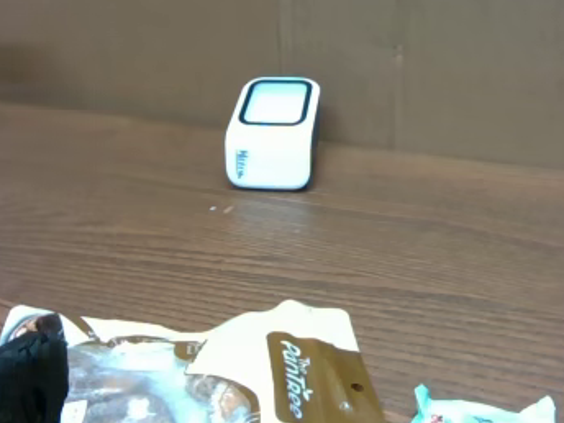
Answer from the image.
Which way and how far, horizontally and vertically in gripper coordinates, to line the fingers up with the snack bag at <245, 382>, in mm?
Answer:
Left 43 mm and down 158 mm.
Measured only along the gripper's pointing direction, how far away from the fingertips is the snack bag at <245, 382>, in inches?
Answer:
5.7 in.
